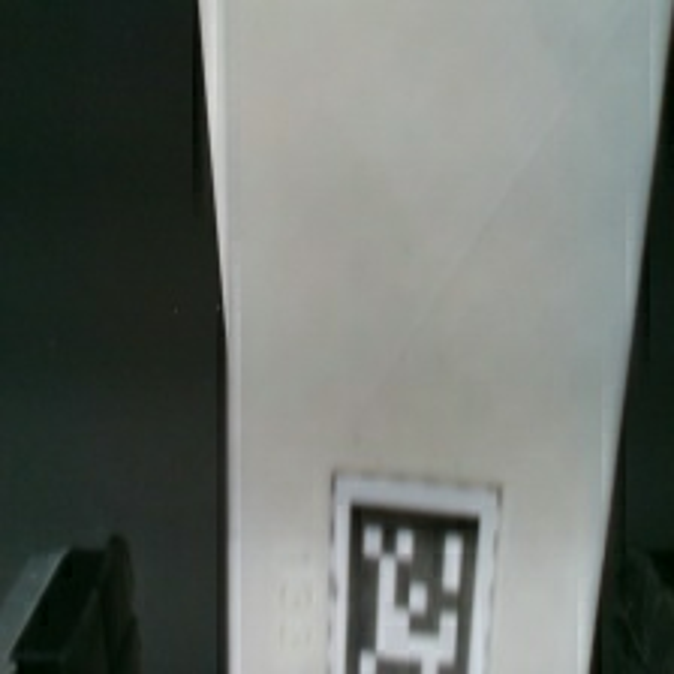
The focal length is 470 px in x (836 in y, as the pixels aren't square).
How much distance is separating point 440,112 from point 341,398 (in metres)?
0.027

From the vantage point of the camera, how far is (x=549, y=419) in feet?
0.228

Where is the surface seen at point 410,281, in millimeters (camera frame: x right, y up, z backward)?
(10, 4, -68)

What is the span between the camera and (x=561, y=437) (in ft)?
0.229

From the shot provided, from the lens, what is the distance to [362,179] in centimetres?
6.6

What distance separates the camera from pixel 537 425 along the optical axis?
0.070 meters

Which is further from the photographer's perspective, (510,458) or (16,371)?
(16,371)

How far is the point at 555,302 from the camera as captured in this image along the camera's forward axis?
0.068m

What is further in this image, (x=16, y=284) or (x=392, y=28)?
(x=16, y=284)

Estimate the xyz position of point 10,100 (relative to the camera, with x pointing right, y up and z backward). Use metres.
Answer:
(-0.128, 0.050, -0.183)

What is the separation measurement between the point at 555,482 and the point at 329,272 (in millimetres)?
38

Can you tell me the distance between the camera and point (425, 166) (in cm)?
6.6

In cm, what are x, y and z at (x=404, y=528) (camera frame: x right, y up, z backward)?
(1.0, -1.7, -7.3)

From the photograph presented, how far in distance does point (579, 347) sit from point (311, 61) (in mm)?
44

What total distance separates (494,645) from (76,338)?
17.6 centimetres

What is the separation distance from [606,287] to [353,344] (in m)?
0.036

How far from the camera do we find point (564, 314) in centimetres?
6.8

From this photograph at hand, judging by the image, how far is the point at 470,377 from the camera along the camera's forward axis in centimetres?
6.9

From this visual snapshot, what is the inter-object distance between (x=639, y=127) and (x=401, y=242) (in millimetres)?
34

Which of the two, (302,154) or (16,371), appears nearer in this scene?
(302,154)

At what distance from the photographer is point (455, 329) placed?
6.8 centimetres
